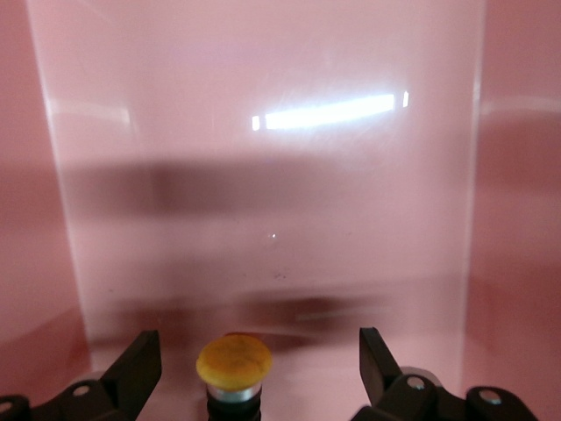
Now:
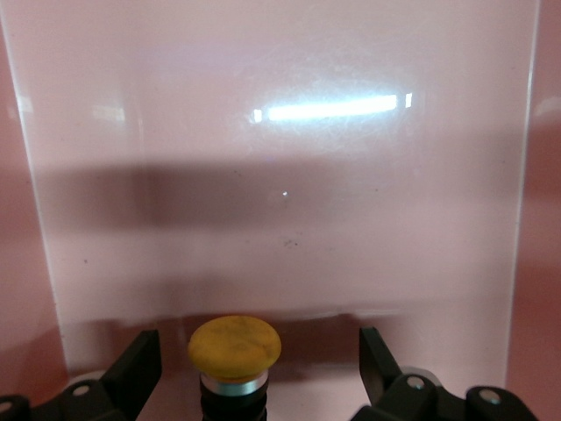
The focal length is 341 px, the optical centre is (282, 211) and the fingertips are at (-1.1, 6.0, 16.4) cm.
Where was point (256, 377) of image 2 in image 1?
[252, 386]
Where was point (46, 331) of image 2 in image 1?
[70, 309]
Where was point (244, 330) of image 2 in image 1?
[242, 348]
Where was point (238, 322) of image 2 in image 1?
[237, 341]
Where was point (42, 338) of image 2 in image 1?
[66, 316]
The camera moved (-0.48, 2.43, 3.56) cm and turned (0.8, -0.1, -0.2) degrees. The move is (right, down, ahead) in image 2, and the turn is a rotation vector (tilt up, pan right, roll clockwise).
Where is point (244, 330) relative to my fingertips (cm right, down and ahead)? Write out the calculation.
In image 1: (242, 348)
Lens distortion: small, but the point shifts too little to triangulate reliably
Depth by eye ≈ 14.6 cm
Right of the camera = (x − centre x) × depth ÷ focal length = (244 − 282) × 14.6 ÷ 341 = -1.6 cm
Down from the camera = (y − centre y) × depth ÷ focal length = (330 − 211) × 14.6 ÷ 341 = 5.1 cm
From the fingertips = (right, down, depth) − fingertips = (-1.6, 5.1, 14.6) − (-1.1, 6.0, 16.4) = (-0.5, -0.9, -1.8) cm
Between the fingers? maybe
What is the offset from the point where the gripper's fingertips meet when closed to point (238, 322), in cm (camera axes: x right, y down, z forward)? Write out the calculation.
In image 1: (237, 341)
Lens distortion: small
Without the rotation = (237, 341) rotated by (-0.8, 0.1, 0.2) degrees = (237, 346)
Parallax in y = 346 − 322 = 24 px
Pixels from centre = 346 − 211 = 135 px
Depth = (focal length × move down − pixels from centre × move ahead) ÷ parallax = (341 × 2.43 − 135 × 3.56) ÷ 24 = (828.63 − 480.6) ÷ 24 = 348.03 ÷ 24 = 14.5 cm
Right of the camera = (x − centre x) × depth ÷ focal length = (238 − 282) × 14.5 ÷ 341 = -1.9 cm
Down from the camera = (y − centre y) × depth ÷ focal length = (322 − 211) × 14.5 ÷ 341 = 4.7 cm
From the fingertips = (right, down, depth) − fingertips = (-1.9, 4.7, 14.5) − (-1.1, 6.0, 16.4) = (-0.8, -1.3, -1.9) cm
Between the fingers? maybe
